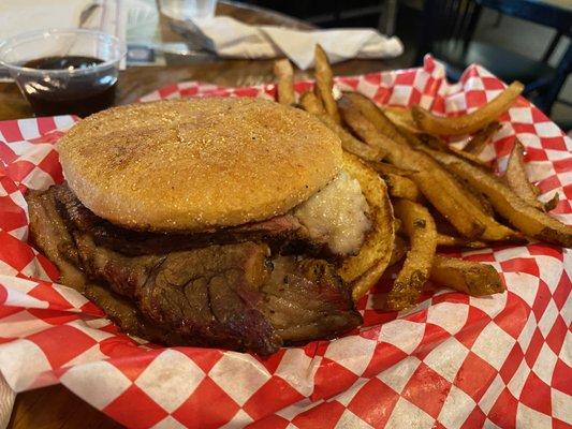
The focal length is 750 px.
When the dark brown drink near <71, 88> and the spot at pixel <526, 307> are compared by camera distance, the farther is the dark brown drink near <71, 88>.
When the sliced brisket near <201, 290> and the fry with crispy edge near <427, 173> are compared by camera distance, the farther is the fry with crispy edge.
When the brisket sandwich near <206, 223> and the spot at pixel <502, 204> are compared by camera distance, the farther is the spot at pixel <502, 204>.
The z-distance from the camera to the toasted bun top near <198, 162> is 29.0 cm.
